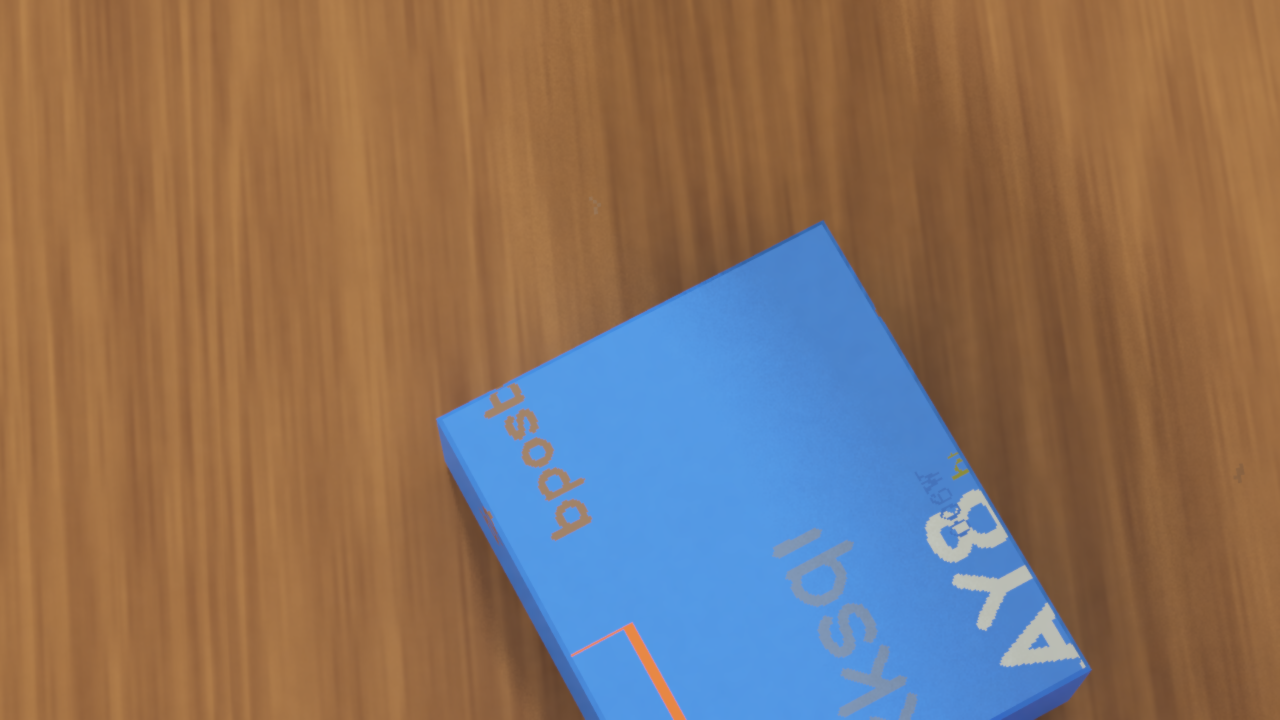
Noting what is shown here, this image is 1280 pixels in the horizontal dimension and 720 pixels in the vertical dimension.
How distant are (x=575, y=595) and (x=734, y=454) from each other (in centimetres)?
3.5

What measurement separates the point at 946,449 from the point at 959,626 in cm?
3.0

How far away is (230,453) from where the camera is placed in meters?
0.518

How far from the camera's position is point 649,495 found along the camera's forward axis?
48.8 cm

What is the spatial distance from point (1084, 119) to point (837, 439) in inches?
3.46

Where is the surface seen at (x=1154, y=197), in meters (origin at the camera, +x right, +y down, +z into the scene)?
(0.092, -0.029, 0.534)

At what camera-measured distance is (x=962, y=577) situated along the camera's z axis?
48.4 centimetres

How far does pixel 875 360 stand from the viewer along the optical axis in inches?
19.49

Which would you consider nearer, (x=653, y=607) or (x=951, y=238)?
(x=653, y=607)

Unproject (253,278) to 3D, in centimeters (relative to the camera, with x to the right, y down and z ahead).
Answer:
(-6.9, -1.4, 52.8)

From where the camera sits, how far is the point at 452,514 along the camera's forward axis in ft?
1.690

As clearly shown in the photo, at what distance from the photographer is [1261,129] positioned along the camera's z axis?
0.538m

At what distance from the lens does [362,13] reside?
0.543 meters

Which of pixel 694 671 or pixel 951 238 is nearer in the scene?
pixel 694 671

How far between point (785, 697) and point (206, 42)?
16.5 centimetres

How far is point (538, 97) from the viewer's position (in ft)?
1.767
